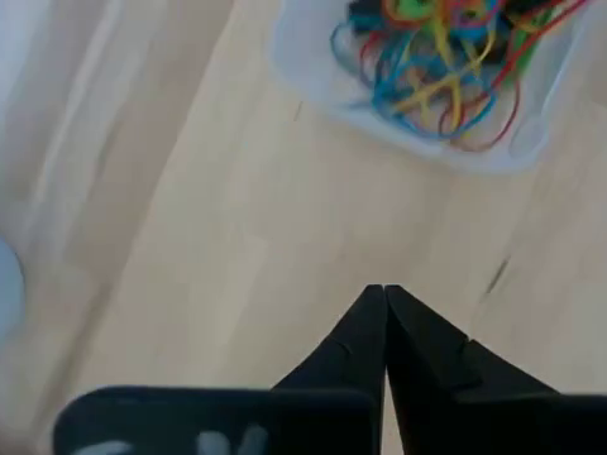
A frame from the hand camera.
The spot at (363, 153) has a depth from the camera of 0.271 m.
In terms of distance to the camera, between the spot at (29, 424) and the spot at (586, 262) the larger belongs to the spot at (29, 424).
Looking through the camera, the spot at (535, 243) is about 0.246 m away.
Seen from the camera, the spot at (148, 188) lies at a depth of 0.305 m.
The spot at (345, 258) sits 0.273 m from the camera.
